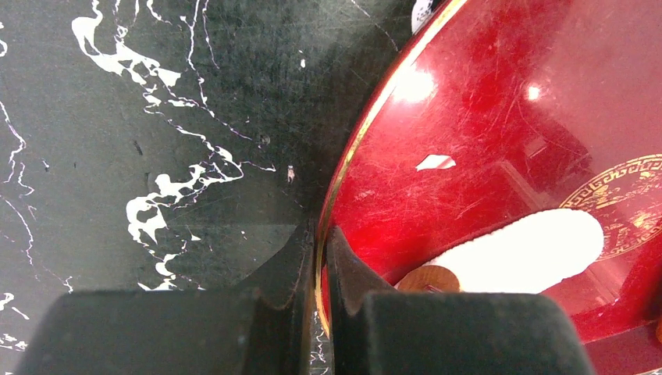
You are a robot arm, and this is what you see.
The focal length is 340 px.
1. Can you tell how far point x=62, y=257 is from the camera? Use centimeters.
Point x=62, y=257 is at a depth of 15.5cm.
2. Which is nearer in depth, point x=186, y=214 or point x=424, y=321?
Of the two, point x=186, y=214 and point x=424, y=321, the one nearest the camera is point x=424, y=321.
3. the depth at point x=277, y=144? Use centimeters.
From where the picture was taken, point x=277, y=144 is about 12.8cm away.
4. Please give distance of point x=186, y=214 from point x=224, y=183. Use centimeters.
The vector from point x=186, y=214 to point x=224, y=183 has a length of 2.5cm.
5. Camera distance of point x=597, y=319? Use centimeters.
The estimated depth of point x=597, y=319 from the camera is 22.7cm.
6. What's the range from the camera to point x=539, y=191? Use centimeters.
From the lens, point x=539, y=191 is about 15.2cm away.
